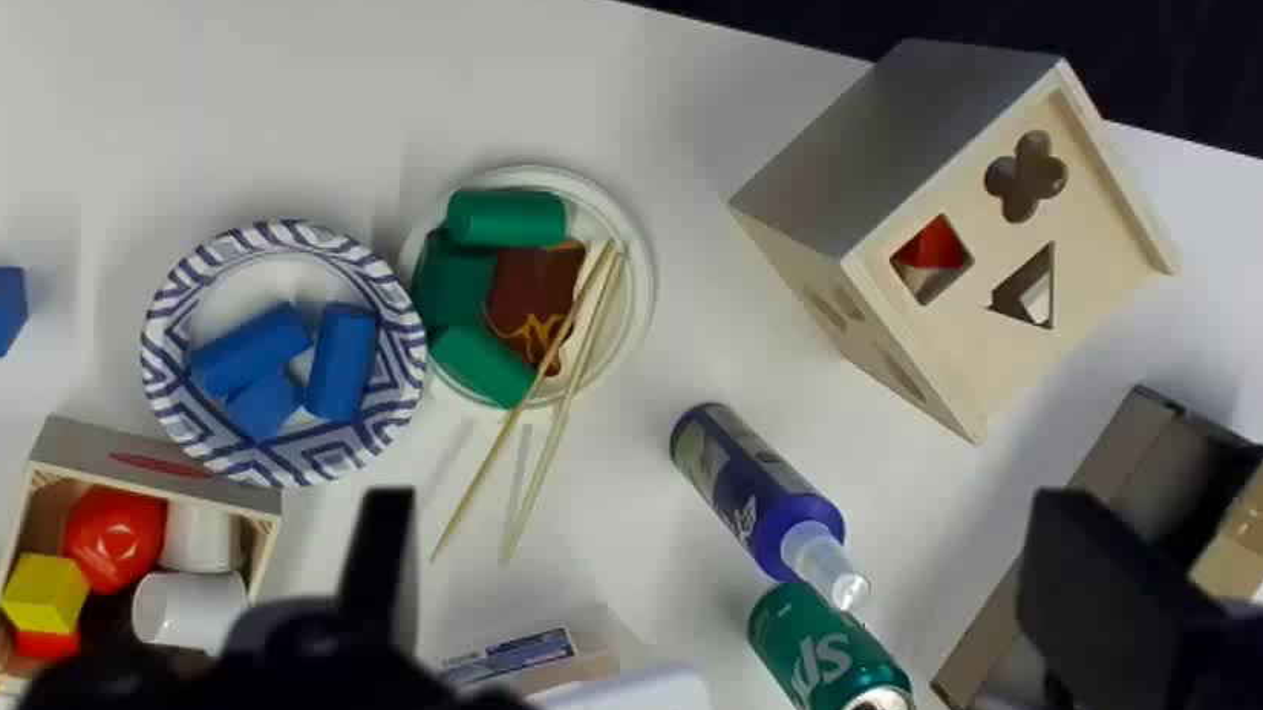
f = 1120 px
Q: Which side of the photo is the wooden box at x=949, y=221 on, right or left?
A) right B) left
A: A
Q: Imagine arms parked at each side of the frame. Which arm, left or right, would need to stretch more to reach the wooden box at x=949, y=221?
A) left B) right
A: A
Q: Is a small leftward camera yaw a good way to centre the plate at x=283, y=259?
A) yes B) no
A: A
